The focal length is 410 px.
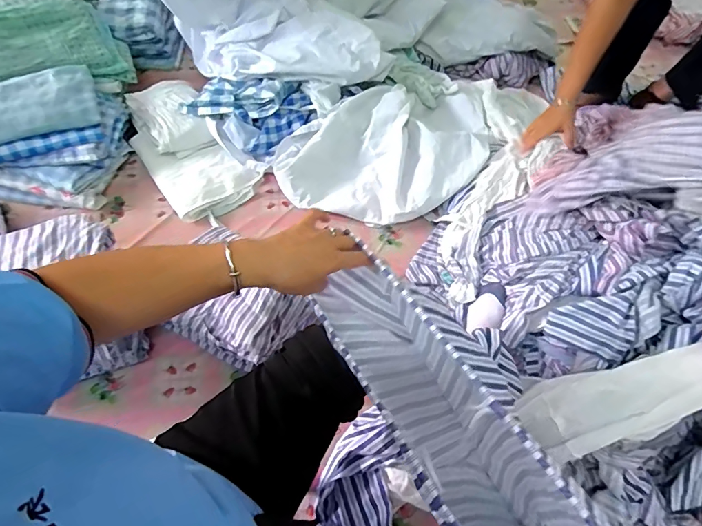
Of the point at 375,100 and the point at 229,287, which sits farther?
the point at 375,100

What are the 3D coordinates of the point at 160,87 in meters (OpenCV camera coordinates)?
(-0.595, -0.548, 1.277)

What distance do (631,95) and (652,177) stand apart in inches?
33.44

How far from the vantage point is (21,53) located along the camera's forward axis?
116.4 cm

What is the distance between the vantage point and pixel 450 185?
107.0 centimetres

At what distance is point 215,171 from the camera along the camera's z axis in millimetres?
1146

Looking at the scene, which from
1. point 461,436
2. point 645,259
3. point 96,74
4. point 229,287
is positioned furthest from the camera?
point 96,74

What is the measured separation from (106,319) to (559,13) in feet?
6.822

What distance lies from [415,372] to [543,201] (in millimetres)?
528

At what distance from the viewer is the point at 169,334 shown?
919 millimetres

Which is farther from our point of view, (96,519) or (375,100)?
(375,100)

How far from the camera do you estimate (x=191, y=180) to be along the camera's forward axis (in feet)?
3.699

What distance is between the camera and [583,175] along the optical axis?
863mm

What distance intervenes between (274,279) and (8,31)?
4.559 ft

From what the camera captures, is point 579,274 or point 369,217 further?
point 369,217

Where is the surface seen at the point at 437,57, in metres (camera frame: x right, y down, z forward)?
(0.292, -0.692, 1.386)

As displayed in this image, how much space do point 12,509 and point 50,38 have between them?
1.514m

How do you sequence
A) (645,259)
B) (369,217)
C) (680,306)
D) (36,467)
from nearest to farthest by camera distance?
(36,467) < (680,306) < (645,259) < (369,217)

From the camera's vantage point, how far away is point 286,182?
1.072m

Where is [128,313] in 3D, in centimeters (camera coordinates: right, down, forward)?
(-20.8, 4.7, 37.8)

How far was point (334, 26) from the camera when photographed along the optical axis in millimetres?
1224

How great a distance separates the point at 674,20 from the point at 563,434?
1.725 meters

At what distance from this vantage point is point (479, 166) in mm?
1088
